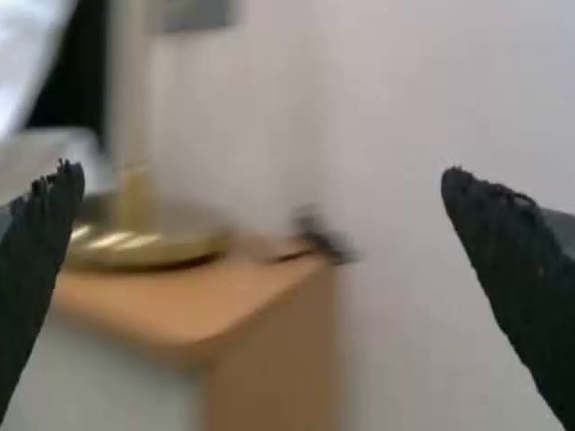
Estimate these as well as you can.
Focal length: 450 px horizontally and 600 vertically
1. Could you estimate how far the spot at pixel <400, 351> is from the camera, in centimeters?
I'd say 66.0 cm.
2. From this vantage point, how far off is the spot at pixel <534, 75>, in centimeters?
The spot at pixel <534, 75> sits about 57.3 cm away.
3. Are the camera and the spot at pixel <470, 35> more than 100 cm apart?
no
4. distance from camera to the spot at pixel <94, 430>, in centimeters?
Estimated at 35.7 cm.
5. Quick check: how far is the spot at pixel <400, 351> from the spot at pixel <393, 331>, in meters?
It's about 0.022 m.
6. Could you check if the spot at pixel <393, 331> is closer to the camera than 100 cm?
yes
